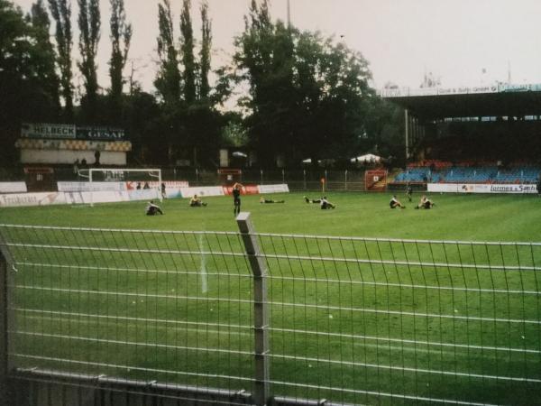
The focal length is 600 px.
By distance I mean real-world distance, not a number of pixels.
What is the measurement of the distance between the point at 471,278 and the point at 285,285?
3430 mm

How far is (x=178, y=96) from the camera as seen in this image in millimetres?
64625

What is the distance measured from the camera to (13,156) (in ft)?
164

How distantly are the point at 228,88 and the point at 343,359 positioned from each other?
64.2 metres

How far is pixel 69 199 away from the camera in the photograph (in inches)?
1468

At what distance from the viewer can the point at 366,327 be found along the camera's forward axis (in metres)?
7.80

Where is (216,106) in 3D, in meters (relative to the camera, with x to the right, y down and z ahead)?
(-6.00, -10.85, 67.69)

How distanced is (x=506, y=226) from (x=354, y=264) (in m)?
11.5

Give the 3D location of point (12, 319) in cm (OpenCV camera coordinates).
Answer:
(-222, 100, 520)

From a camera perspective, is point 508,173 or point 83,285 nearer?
point 83,285

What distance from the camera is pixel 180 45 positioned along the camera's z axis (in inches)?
2443

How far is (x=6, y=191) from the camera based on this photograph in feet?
123

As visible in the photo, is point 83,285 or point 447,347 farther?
point 83,285

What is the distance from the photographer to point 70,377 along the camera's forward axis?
17.2 feet

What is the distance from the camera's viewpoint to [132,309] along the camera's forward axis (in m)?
8.70

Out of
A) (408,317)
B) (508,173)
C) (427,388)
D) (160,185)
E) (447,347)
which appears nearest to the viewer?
(427,388)

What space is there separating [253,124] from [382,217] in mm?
44012

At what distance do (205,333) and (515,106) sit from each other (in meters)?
59.2

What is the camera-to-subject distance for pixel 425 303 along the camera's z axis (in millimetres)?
9094

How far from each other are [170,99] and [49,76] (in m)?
15.1

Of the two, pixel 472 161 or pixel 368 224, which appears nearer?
pixel 368 224

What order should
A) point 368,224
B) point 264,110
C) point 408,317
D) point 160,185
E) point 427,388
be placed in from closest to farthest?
1. point 427,388
2. point 408,317
3. point 368,224
4. point 160,185
5. point 264,110

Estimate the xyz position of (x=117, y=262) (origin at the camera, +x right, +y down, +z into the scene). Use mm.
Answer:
(-3083, 1192, 12203)
